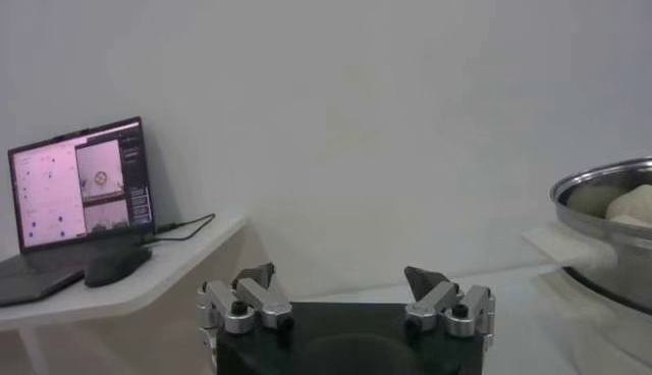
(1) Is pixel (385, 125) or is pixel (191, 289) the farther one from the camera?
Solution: pixel (191, 289)
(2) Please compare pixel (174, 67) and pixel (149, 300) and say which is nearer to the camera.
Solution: pixel (149, 300)
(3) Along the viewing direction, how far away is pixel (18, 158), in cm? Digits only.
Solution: 75.5
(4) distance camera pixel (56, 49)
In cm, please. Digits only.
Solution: 72.1
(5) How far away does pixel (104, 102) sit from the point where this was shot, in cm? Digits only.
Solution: 72.7
